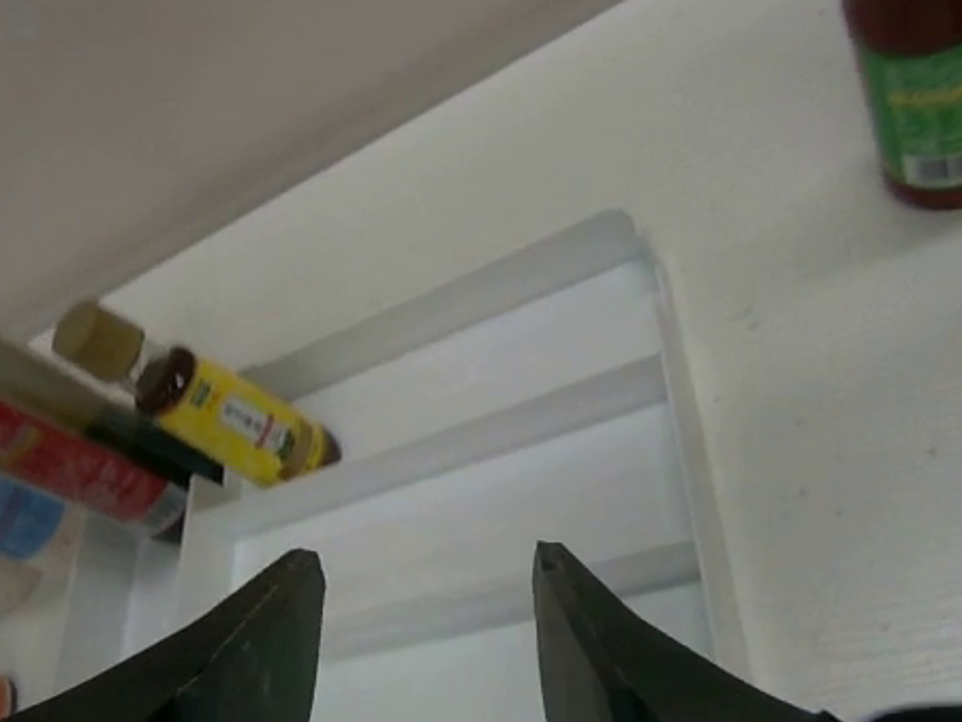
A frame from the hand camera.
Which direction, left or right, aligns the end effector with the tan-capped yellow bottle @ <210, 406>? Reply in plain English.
The tan-capped yellow bottle @ <210, 406> lies to the gripper's left.
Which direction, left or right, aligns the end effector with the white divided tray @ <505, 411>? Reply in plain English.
The white divided tray @ <505, 411> lies to the gripper's right.
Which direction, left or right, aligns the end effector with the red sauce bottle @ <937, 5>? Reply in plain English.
The red sauce bottle @ <937, 5> lies to the gripper's right.
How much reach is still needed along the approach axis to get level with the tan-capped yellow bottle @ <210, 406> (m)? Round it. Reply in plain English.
Projected onto the approach axis, the distance from the fingertips to the tan-capped yellow bottle @ <210, 406> comes to 0.18 metres.
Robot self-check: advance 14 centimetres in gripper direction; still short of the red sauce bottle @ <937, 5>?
Yes
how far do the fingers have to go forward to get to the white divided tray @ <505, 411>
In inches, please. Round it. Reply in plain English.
The approach-axis offset between the TCP and the white divided tray @ <505, 411> is 7 inches.
